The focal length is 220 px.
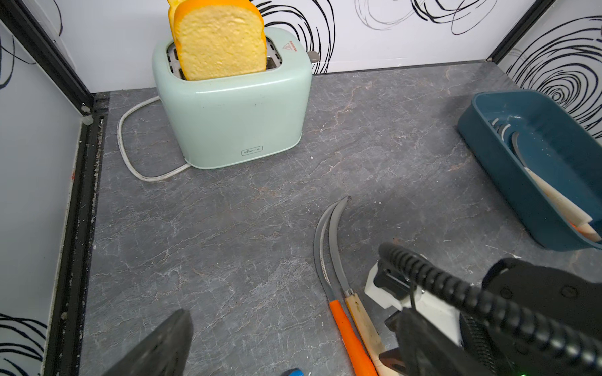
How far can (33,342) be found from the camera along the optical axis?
0.284 metres

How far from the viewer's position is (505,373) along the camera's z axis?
186mm

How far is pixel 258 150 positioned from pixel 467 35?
0.736m

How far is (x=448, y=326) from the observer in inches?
8.40

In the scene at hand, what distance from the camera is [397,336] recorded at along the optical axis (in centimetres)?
10.1

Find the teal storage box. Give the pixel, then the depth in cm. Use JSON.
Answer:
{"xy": [496, 167], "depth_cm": 48.4}

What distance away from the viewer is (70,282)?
0.330 metres

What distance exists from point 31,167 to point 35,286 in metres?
0.169

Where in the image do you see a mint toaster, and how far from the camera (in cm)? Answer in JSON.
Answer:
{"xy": [232, 118], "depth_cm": 32.2}

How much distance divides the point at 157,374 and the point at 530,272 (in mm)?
196

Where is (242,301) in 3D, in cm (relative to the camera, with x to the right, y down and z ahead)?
(-8.4, 15.2, 31.9)

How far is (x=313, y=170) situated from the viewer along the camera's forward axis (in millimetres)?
446

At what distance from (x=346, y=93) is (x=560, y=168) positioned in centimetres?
53.1

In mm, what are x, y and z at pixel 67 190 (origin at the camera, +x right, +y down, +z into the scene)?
(-420, 5, 391)

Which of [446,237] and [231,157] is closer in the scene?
[231,157]

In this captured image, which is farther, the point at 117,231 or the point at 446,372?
the point at 117,231

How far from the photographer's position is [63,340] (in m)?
0.299

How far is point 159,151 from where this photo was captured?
411 mm

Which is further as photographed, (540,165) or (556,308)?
(540,165)
